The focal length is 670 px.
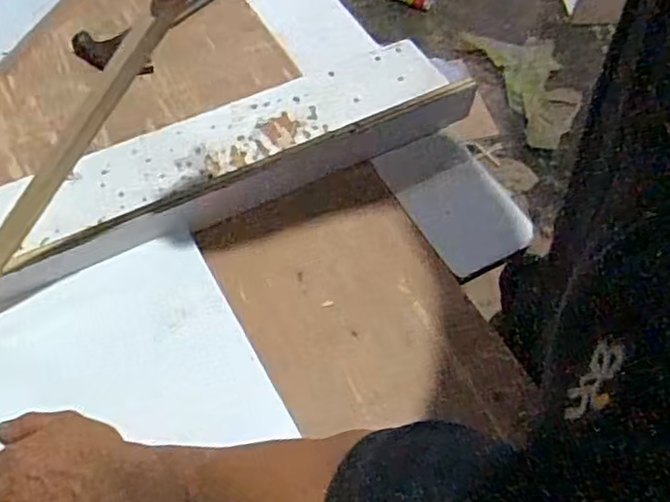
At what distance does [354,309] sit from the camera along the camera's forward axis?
677 mm

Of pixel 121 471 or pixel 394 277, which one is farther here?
pixel 394 277

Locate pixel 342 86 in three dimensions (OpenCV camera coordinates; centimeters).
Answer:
(0.9, -20.2, 81.4)

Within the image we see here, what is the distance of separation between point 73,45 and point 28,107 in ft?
0.316

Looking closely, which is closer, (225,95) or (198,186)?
(198,186)

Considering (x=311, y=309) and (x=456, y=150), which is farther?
(x=456, y=150)

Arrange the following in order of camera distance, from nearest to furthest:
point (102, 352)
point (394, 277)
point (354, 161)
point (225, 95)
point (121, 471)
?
point (121, 471) < point (102, 352) < point (394, 277) < point (354, 161) < point (225, 95)

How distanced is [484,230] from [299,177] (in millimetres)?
212

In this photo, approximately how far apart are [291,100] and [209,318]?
301mm

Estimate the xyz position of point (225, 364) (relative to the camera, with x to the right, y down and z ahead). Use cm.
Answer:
(-10.1, 10.5, 61.6)

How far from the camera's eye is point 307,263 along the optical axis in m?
0.697

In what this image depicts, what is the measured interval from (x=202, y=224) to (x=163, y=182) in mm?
71

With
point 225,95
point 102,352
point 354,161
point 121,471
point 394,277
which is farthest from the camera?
point 225,95

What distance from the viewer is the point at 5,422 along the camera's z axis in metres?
0.570

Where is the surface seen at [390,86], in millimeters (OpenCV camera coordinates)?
(68, -202, 815)

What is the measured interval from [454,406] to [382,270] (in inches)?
6.27

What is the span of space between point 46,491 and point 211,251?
282 mm

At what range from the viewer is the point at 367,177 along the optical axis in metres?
0.761

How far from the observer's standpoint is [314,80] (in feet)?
2.682

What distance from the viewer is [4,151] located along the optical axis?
0.766 metres

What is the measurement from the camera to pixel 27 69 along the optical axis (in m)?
0.830

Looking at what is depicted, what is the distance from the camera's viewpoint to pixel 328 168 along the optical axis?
2.465ft

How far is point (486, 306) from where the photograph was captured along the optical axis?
0.870 meters
